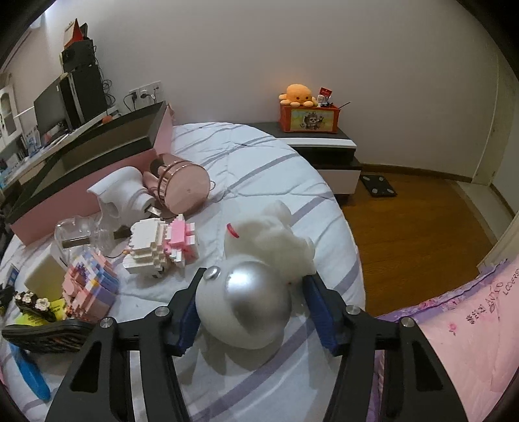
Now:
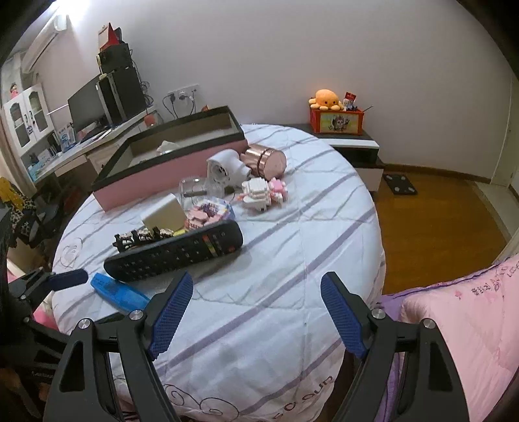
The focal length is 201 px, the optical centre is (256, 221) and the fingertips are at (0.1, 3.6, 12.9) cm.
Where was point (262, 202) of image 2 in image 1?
[149, 267]
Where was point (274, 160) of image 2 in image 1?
[186, 181]
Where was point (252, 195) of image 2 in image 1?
[133, 256]
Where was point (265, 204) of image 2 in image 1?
[156, 270]
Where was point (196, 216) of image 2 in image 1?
[64, 287]
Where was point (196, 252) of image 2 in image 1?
[62, 347]
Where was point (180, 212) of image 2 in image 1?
[59, 272]
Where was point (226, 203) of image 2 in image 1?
[99, 267]
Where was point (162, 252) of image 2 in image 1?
[31, 342]
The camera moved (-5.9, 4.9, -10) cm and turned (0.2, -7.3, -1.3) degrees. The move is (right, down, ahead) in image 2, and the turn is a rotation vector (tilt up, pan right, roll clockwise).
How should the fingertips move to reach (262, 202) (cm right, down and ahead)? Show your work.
Same point in image 1: (149, 267)
Lens distortion: too large to triangulate
Depth by eye: about 21.4 cm
Right of the camera = (x - centre x) * depth / focal length = (262 - 256) * 21.4 / 201 = 0.6 cm
Down from the camera = (y - centre y) * depth / focal length = (202 - 221) * 21.4 / 201 = -2.0 cm
From the fingertips = (right, down, depth) - fingertips = (0.6, -2.0, 21.4) - (0.1, 3.6, 12.9) = (0.5, -5.6, 8.5) cm
Is that point where the fingertips would close? no
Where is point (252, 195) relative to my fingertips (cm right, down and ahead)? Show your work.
Same point in image 1: (133, 256)
Lens distortion: too large to triangulate
Depth by eye: about 21.5 cm
Right of the camera = (x - centre x) * depth / focal length = (252 - 256) * 21.5 / 201 = -0.4 cm
Down from the camera = (y - centre y) * depth / focal length = (195 - 221) * 21.5 / 201 = -2.8 cm
From the fingertips = (right, down, depth) - fingertips = (-0.4, -2.8, 21.5) - (0.1, 3.6, 12.9) = (-0.5, -6.4, 8.6) cm
Is that point where the fingertips would close? no
